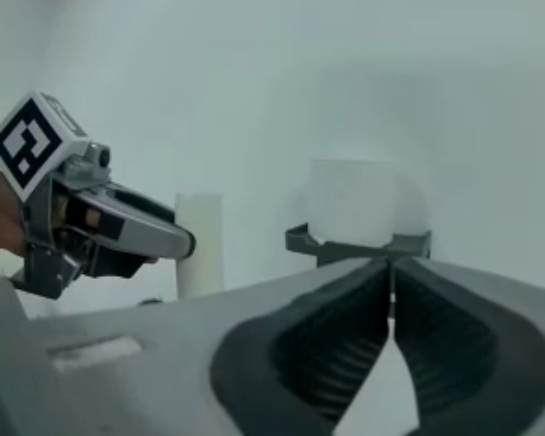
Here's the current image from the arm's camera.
The spot at x=321, y=240 is at a depth of 35cm.
Seen from the camera, the spot at x=162, y=166 lies at a depth of 66cm.
Of the spot at x=503, y=28 and the spot at x=251, y=36, the one in front from the camera's view is the spot at x=503, y=28.
The estimated depth of the spot at x=306, y=128 from the camera is 42cm.
Out of the spot at x=273, y=206 and the spot at x=191, y=212, closest to the camera is the spot at x=191, y=212.
Between the spot at x=251, y=36 and the spot at x=321, y=240, the distance is 38cm.
